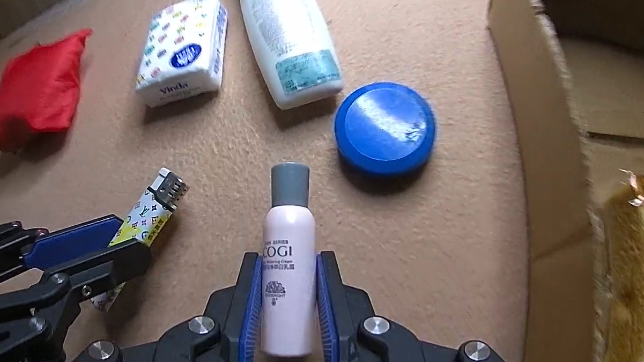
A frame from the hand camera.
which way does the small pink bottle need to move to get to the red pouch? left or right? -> left
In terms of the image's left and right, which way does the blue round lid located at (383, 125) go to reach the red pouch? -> left
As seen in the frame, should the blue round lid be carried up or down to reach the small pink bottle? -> down
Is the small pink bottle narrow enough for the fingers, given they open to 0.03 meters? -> yes
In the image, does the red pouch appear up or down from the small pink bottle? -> up
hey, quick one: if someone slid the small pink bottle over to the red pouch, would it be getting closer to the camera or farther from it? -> farther
